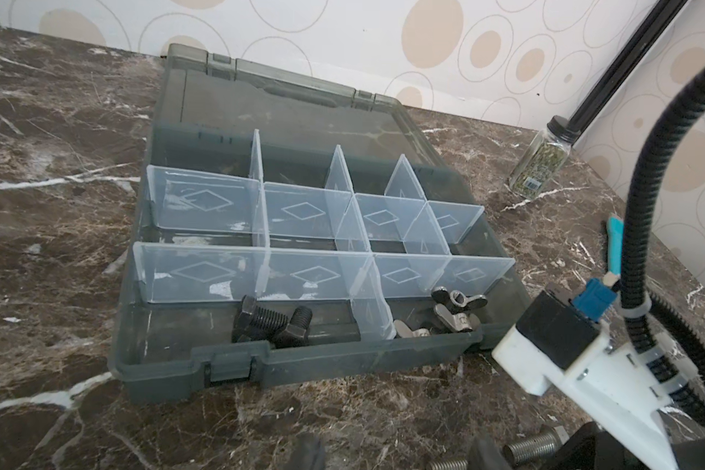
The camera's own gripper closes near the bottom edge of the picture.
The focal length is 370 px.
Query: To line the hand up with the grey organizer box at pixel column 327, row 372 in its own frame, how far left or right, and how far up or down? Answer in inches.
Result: The gripper should go 1.6 in to the left and 3.5 in down.
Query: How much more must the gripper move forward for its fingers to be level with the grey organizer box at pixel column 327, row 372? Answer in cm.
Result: Close to 12.3 cm.
